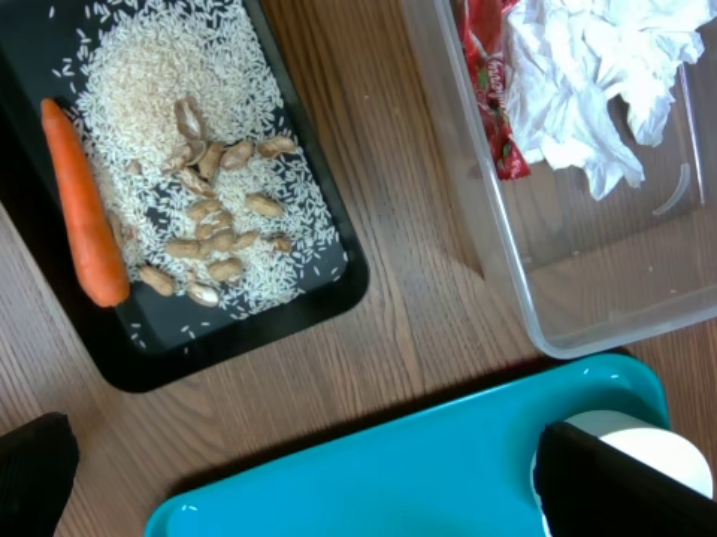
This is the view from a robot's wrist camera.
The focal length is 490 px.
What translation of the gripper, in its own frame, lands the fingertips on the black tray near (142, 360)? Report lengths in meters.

In the gripper's own frame, the offset from the fingertips to the black tray near (142, 360) is 0.120 metres left, 0.140 metres down and 0.215 metres forward.

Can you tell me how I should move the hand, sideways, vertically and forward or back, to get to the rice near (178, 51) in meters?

To land the fingertips on the rice near (178, 51), translate the gripper 0.080 metres left, 0.063 metres up and 0.255 metres forward.

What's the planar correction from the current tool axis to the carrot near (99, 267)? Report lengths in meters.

To center the carrot near (99, 267) on the tool axis, the gripper moves 0.134 metres left and 0.063 metres down.

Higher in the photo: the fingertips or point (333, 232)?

In the photo, point (333, 232) appears higher than the fingertips.

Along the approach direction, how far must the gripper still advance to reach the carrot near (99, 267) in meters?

The gripper's remaining advance to be level with the carrot is 0.207 metres.

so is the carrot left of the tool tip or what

Yes.

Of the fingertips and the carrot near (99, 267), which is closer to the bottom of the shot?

The fingertips are closer to the bottom edge than the carrot near (99, 267).

